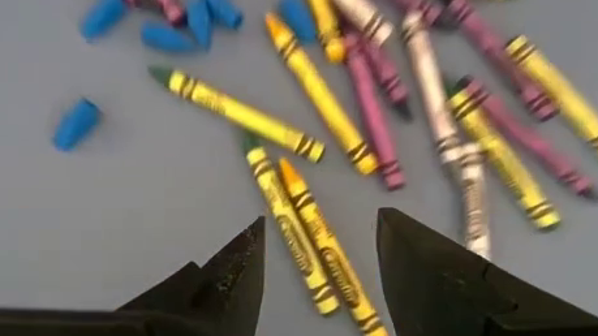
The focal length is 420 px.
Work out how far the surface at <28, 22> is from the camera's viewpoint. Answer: 189mm
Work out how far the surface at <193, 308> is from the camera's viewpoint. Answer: 58mm
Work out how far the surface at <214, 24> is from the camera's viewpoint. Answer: 205mm
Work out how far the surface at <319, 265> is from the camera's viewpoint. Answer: 190mm
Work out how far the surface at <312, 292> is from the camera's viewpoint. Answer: 188mm
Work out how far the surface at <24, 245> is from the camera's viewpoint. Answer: 172mm
